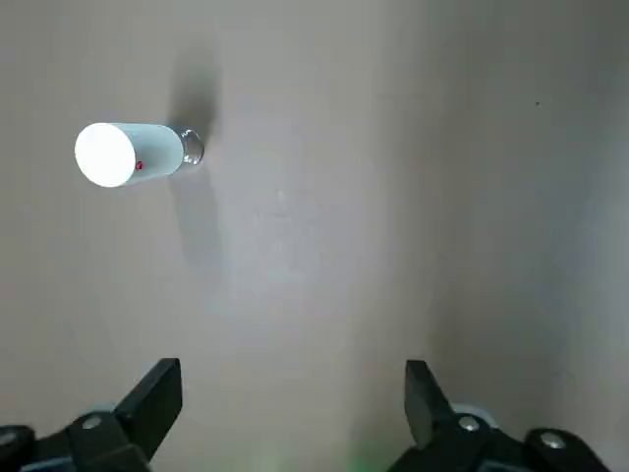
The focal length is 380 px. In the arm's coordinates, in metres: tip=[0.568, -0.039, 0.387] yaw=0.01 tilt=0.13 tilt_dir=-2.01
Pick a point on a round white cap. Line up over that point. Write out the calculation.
Round white cap: at (103, 149)
Going straight down, the gripper lands at: (330, 210)
Gap right in the picture ≈ -0.202 m
Gap up in the picture ≈ 0.086 m
Picture right, in the arm's axes = (cos(yaw), sin(yaw)) = (cos(0.01), sin(0.01)) = (1.000, 0.010)
Picture up, in the arm's axes = (-sin(yaw), cos(yaw)) = (-0.010, 1.000)
Move = gap right * picture right + gap up * picture up = -0.202 * (1.000, 0.010) + 0.086 * (-0.010, 1.000) = (-0.203, 0.084) m
New position = tip + move = (0.568, -0.039) + (-0.203, 0.084) = (0.365, 0.045) m
Distance to move = sqrt((-0.203)^2 + 0.084^2) = 0.220 m
Lined up before the move (within 0.02 m)? 0.220 >= 0.02, so no
